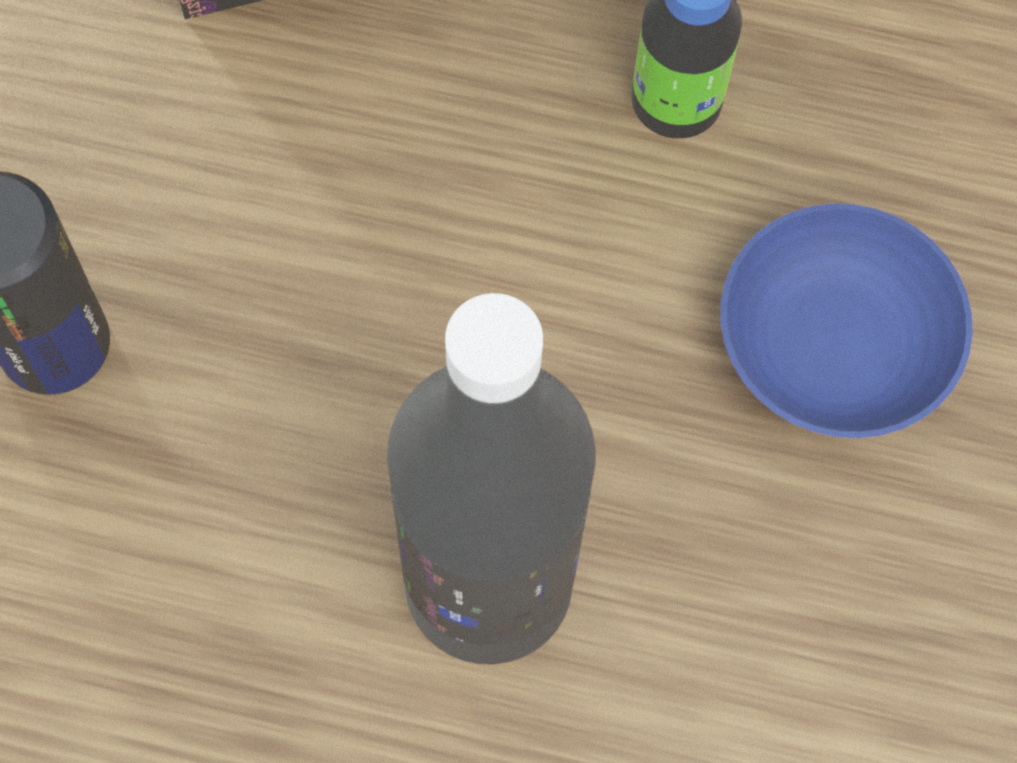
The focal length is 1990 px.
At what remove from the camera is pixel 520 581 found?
29.53 inches

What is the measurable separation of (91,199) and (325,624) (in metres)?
0.240

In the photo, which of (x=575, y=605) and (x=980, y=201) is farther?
(x=980, y=201)

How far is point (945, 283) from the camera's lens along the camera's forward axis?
3.033 feet

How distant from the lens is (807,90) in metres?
0.984

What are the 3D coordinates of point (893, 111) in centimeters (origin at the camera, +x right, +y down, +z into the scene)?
(19.0, -13.3, 98.1)

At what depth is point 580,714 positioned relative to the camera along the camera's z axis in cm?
87.6

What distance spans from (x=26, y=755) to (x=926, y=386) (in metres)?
0.437

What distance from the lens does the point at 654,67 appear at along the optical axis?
92.1 centimetres

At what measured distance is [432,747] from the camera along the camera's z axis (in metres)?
0.870

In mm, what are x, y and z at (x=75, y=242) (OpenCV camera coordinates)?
(-208, -67, 950)

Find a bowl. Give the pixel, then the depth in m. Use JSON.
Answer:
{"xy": [846, 320], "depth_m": 0.938}

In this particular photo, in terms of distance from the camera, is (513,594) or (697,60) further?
(697,60)

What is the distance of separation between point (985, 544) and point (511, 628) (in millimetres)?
234

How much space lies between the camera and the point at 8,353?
2.858ft

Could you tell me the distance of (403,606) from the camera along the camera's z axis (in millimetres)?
891

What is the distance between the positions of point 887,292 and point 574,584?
206 millimetres

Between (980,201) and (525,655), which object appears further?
(980,201)
